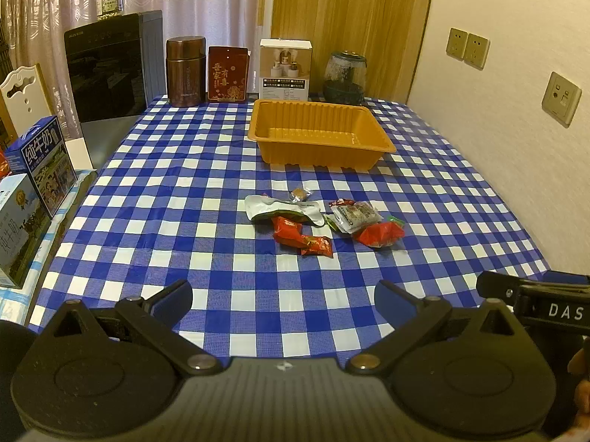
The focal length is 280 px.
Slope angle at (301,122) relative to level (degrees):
75°
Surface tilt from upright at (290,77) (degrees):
4°
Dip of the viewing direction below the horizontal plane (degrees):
44°
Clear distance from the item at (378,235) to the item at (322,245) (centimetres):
3.9 cm
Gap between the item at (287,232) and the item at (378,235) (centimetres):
7.6 cm
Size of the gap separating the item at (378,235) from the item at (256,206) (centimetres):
4.8 cm
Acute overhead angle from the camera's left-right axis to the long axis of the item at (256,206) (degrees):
9°
